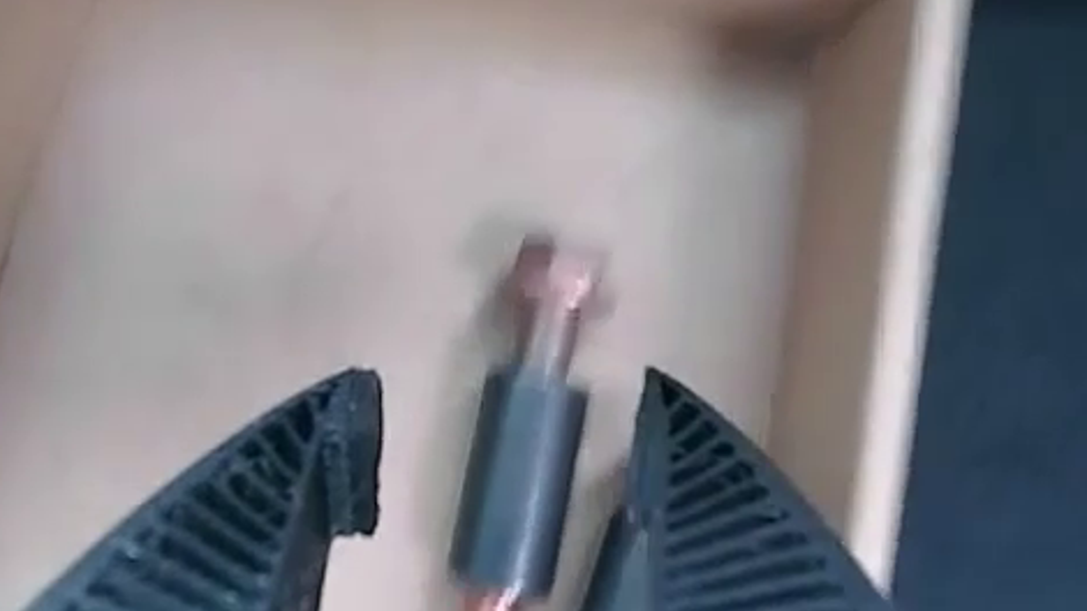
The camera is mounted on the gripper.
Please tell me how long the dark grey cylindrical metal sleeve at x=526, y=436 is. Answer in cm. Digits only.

3.5

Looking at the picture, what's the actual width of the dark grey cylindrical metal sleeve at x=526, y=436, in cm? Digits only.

1.7

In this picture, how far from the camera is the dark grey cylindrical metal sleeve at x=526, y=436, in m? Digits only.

0.167

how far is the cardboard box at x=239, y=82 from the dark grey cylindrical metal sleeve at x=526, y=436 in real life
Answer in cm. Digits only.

8.1

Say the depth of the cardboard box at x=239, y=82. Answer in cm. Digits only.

19.0

